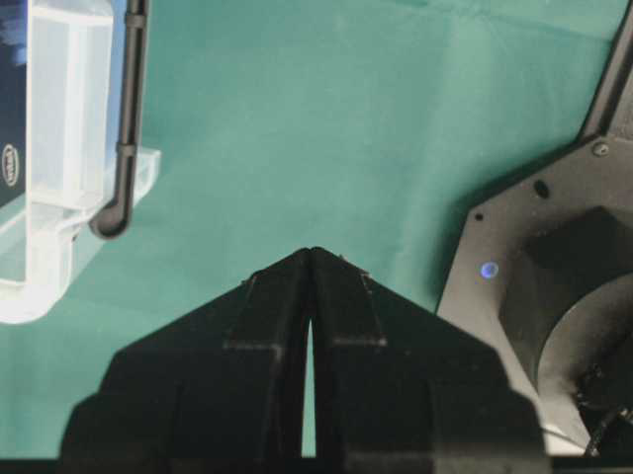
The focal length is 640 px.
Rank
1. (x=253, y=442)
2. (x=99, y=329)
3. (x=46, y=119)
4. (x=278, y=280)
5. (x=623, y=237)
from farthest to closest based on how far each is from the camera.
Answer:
1. (x=99, y=329)
2. (x=623, y=237)
3. (x=46, y=119)
4. (x=278, y=280)
5. (x=253, y=442)

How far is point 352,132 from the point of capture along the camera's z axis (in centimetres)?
40.7

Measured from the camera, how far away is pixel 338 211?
0.43 meters

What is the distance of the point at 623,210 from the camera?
1.228 feet

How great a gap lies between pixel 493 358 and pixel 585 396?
329mm

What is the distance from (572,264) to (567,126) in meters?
0.09

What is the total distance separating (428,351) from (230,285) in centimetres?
37.0

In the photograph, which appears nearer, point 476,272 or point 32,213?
point 32,213

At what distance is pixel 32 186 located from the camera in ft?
0.82

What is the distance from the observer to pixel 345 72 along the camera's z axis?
15.47 inches

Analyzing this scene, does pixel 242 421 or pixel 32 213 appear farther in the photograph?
pixel 32 213

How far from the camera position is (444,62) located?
0.39 m

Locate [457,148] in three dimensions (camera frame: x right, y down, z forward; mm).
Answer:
(92, -62, 407)

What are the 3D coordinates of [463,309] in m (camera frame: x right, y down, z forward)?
(0.100, 0.042, 0.427)

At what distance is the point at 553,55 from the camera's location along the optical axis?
382 millimetres

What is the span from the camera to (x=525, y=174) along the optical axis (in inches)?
15.72

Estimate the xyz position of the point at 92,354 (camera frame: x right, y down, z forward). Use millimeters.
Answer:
(-163, 80, 477)

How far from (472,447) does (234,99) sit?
0.35 meters

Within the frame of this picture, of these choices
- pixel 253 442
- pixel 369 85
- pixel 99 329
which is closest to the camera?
pixel 253 442

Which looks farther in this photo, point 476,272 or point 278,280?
point 476,272

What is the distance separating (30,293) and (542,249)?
0.29 m

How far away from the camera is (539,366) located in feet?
1.24

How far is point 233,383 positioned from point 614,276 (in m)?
0.31
